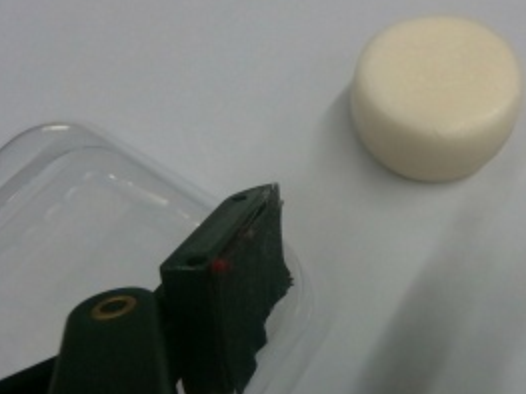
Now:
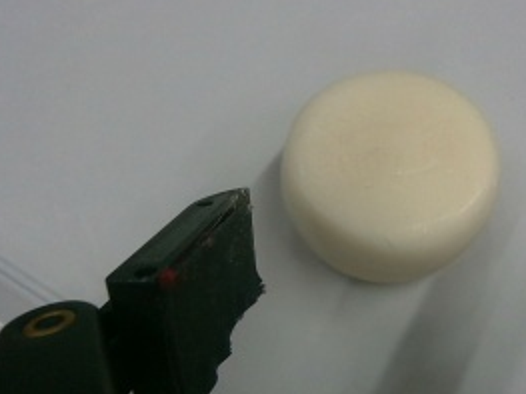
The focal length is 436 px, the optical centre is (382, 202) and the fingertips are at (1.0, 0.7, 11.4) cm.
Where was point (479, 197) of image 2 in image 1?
[507, 103]
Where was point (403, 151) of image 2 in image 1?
[447, 70]
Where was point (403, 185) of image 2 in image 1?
[447, 93]
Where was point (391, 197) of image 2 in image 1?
[437, 101]
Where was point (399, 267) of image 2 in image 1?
[442, 157]
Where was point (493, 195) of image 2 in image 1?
[518, 103]
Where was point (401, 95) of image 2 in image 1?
[446, 31]
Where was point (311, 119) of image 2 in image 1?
[376, 48]
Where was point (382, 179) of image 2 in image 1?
[431, 89]
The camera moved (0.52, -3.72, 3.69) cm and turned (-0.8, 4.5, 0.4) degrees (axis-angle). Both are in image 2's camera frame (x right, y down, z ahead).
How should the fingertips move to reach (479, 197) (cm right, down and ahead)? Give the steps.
Match in image 1: (507, 103)
Lens distortion: small
Without the rotation = (507, 103) rotated by (0.8, -4.5, -0.4) degrees = (470, 98)
Shift in y = 98 - 197 = -99 px
Pixels from centre = 98 - 202 = -104 px
Depth = (focal length * move down - pixels from centre * move ahead) / shift = (436 * (-3.72) - (-104) * 3.69) / (-99) = (-1621.92 - (-383.76)) / (-99) = -1238.16 / (-99) = 12.5 cm
Right of the camera = (x - centre x) * depth / focal length = (479 - 382) * 12.5 / 436 = 2.8 cm
Down from the camera = (y - centre y) * depth / focal length = (197 - 202) * 12.5 / 436 = -0.1 cm
Offset = (right, down, depth) - fingertips = (2.8, -0.1, 12.5) - (1.0, 0.7, 11.4) = (1.8, -0.8, 1.1) cm
Between the fingers? maybe
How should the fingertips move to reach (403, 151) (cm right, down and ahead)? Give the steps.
Match in image 1: (447, 70)
Lens distortion: small
Without the rotation = (447, 70) rotated by (0.8, -4.5, -0.4) degrees = (412, 64)
Shift in y = 64 - 151 = -87 px
Pixels from centre = 64 - 202 = -138 px
Depth = (focal length * move down - pixels from centre * move ahead) / shift = (436 * (-3.72) - (-138) * 3.69) / (-87) = (-1621.92 - (-509.22)) / (-87) = -1112.7 / (-87) = 12.8 cm
Right of the camera = (x - centre x) * depth / focal length = (403 - 382) * 12.8 / 436 = 0.6 cm
Down from the camera = (y - centre y) * depth / focal length = (151 - 202) * 12.8 / 436 = -1.5 cm
Offset = (right, down, depth) - fingertips = (0.6, -1.5, 12.8) - (1.0, 0.7, 11.4) = (-0.4, -2.2, 1.4) cm
Between the fingers? no
